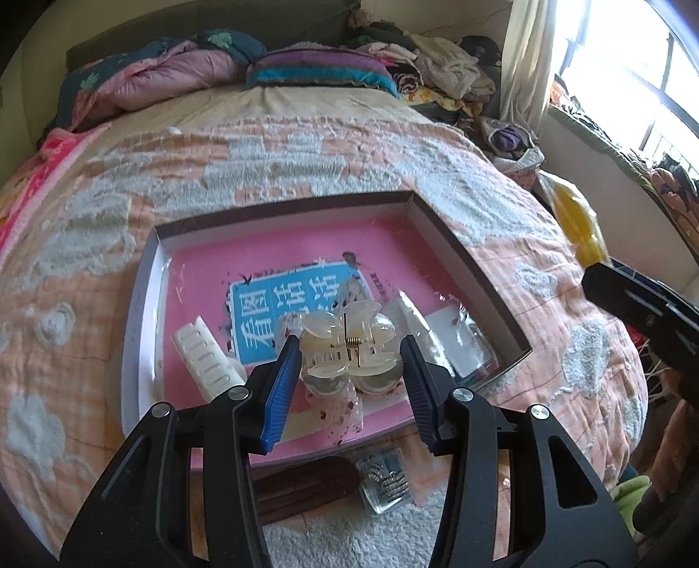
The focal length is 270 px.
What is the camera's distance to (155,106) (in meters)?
0.699

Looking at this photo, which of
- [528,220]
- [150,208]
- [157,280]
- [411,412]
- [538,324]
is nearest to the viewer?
[411,412]

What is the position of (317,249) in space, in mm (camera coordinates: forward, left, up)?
(272, 32, 29)

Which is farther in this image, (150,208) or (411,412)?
(150,208)

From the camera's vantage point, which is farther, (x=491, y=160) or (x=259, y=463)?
(x=491, y=160)

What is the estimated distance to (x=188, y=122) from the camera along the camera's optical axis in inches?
20.40

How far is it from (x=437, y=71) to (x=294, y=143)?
1340 mm

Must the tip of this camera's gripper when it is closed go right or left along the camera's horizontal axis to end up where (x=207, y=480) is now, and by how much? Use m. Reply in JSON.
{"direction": "left", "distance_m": 0.032}

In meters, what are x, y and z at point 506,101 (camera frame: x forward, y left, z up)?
(1.206, -0.995, 1.120)

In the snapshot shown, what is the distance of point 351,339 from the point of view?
103mm

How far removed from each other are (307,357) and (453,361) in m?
0.138

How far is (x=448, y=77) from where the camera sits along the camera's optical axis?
3.810 feet

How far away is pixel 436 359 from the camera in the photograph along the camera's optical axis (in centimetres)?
18.0

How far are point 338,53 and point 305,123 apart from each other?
2.138 ft

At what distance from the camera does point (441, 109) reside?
132.6 centimetres

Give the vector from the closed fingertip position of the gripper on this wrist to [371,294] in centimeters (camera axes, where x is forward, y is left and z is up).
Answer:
(11.0, -2.1, 2.0)

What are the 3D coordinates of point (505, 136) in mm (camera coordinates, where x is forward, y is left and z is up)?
(1123, -844, 765)

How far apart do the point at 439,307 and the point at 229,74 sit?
3.913 ft

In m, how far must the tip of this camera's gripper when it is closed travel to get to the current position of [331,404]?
0.048

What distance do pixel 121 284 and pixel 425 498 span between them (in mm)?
339

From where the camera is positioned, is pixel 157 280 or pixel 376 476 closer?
pixel 376 476

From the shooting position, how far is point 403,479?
0.135 metres

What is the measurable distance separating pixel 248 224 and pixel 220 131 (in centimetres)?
34.0

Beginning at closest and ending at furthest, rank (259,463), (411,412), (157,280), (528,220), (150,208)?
(259,463), (411,412), (157,280), (150,208), (528,220)

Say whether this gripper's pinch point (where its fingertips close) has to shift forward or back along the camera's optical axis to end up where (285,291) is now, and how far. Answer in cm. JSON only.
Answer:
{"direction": "forward", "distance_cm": 10.1}

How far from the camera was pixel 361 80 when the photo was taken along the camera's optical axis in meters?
0.866

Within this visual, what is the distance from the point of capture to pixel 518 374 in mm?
205
